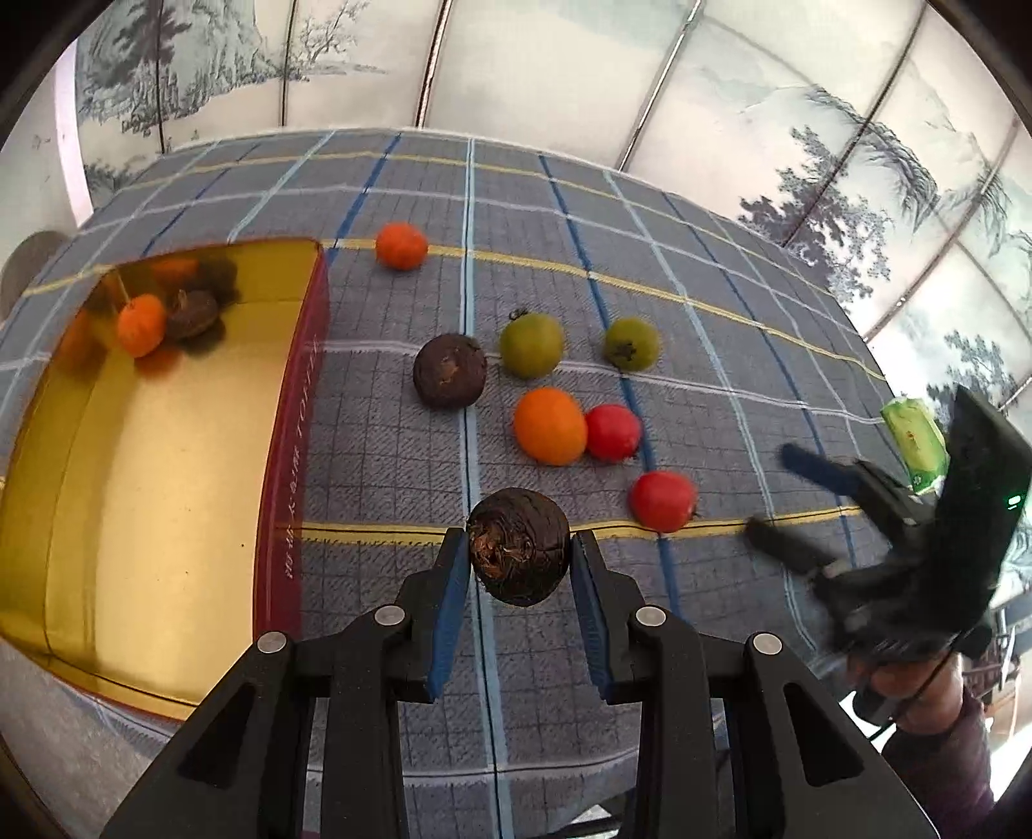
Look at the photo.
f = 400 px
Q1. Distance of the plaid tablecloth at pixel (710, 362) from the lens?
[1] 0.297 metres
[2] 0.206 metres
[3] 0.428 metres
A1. [1] 0.297 metres

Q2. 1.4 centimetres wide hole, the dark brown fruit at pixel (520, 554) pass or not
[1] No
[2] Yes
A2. [1] No

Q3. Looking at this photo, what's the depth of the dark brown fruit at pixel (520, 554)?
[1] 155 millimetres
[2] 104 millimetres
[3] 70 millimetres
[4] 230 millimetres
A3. [2] 104 millimetres

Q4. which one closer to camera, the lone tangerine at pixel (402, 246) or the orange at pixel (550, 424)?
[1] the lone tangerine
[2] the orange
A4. [2] the orange

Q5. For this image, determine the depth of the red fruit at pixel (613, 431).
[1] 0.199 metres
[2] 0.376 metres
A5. [1] 0.199 metres

